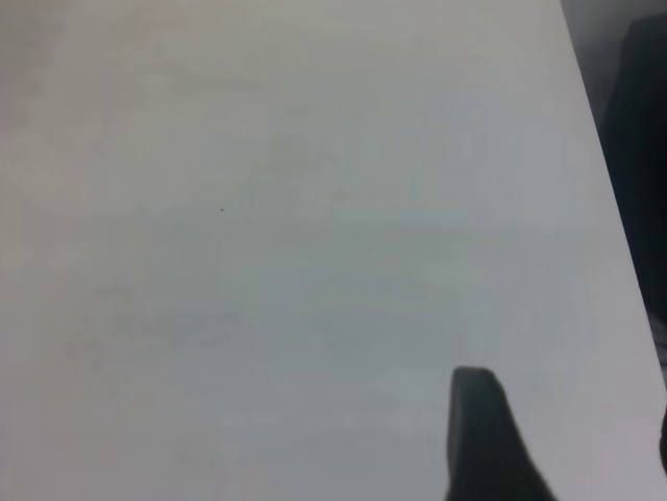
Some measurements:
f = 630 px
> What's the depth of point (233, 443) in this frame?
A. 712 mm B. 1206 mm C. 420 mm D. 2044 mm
C.
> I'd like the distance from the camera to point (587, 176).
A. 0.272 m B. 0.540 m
B.
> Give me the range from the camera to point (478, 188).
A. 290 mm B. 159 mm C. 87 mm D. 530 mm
D.
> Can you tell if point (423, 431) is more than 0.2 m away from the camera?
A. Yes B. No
A.
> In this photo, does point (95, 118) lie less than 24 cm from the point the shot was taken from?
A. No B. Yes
A.
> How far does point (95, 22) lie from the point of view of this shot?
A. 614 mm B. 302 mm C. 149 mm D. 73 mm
A.
